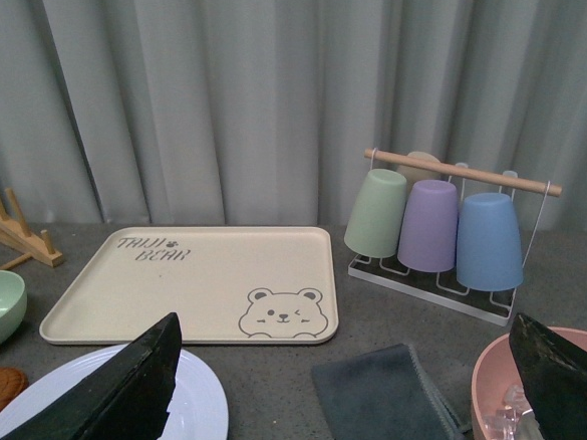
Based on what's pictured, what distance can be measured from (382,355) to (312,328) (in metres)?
0.100

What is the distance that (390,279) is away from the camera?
1.956 ft

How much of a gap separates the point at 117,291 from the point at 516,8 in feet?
2.378

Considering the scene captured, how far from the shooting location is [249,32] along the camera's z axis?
602 millimetres

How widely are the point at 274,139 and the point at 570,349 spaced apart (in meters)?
0.623

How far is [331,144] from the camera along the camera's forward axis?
0.720 metres

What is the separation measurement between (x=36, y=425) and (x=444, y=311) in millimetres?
549

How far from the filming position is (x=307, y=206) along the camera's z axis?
75.6cm

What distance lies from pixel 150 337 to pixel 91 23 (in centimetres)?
66.1

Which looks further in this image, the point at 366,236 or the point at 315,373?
the point at 366,236

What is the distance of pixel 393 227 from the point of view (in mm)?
548

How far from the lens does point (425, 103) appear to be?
0.667m

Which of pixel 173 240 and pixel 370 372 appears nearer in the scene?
pixel 370 372

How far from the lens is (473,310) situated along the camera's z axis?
536 mm

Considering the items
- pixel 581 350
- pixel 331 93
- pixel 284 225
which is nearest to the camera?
pixel 581 350

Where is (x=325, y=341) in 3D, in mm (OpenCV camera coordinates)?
(41, 153, 499)

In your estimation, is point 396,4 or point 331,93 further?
point 331,93

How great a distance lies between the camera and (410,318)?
1.749 ft

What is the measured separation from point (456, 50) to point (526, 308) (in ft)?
1.328

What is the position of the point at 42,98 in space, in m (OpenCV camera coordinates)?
(-0.409, -0.197, 0.664)

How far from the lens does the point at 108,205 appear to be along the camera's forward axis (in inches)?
29.89

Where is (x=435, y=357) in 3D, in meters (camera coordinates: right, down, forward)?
(0.173, 0.166, 0.472)

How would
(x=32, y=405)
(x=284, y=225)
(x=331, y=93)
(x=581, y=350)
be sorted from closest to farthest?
(x=581, y=350), (x=32, y=405), (x=331, y=93), (x=284, y=225)
